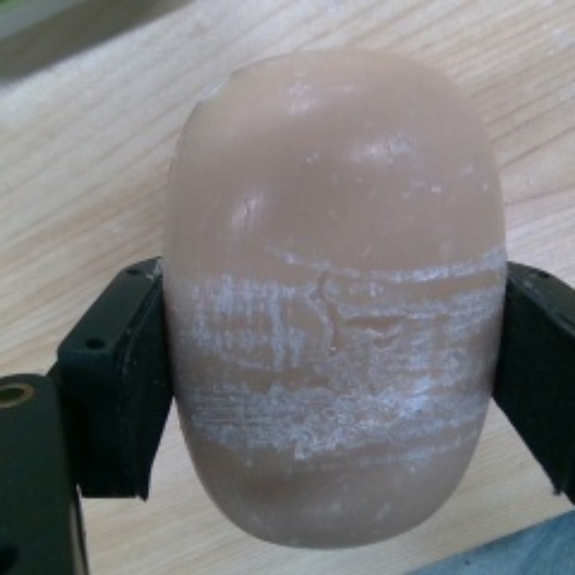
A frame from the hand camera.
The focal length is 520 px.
Width across the tan soap bar, please. [inches] Just the number.

1.9

Say the depth of the tan soap bar. [inches] Just the number.

2.5

What would the tan soap bar measure tip to tip, in inches? Just the number.

2.8

